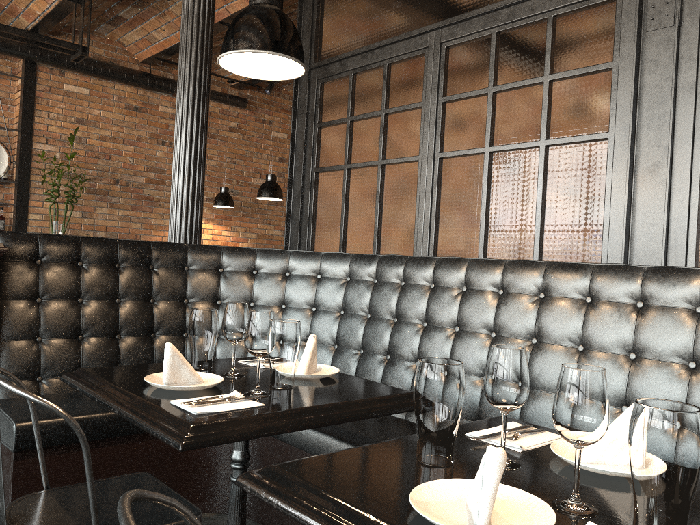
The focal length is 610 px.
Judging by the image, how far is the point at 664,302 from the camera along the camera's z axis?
76.9 inches

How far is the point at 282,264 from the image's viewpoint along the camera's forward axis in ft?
10.7

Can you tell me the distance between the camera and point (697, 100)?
7.62 feet

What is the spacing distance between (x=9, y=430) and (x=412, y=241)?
2.13 m

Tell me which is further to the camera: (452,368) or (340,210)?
(340,210)

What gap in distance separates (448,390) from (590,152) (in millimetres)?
1840

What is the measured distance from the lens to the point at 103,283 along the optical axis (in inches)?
115

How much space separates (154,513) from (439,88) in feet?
8.32

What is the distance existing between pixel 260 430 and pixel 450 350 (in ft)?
3.98

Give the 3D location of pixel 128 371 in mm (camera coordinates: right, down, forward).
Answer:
(-726, 358, 1990)

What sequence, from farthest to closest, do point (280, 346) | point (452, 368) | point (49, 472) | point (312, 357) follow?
point (49, 472) > point (312, 357) > point (280, 346) > point (452, 368)

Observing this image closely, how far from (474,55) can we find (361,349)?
63.9 inches

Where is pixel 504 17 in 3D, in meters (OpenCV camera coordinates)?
(0.76, -1.21, 2.99)

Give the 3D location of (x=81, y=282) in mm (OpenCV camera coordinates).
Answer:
(-1260, 95, 2847)

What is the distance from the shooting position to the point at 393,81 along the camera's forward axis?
141 inches

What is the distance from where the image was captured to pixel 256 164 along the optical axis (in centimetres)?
870

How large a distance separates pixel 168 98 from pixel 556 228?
630cm

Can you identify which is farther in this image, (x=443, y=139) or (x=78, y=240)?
(x=443, y=139)

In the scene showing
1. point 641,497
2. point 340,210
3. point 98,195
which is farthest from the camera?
point 98,195

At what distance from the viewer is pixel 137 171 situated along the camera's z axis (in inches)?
298

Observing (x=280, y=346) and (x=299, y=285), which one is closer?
(x=280, y=346)

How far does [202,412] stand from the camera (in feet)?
4.96

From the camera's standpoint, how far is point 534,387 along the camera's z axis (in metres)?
2.21
